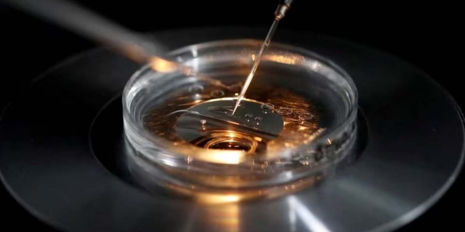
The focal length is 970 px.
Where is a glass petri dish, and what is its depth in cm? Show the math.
Location: (249, 138)
Endpoints: (125, 130), (355, 112)
Span in the image = sqrt((355 - 125)^2 + (130 - 112)^2) = 231 px
Real span: about 5.4 cm
Depth = focal length * real span / span in the image = 970 * 5.4 / 231 = 22.7 cm
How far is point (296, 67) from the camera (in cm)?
25.1
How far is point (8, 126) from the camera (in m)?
0.23
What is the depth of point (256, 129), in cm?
22.3
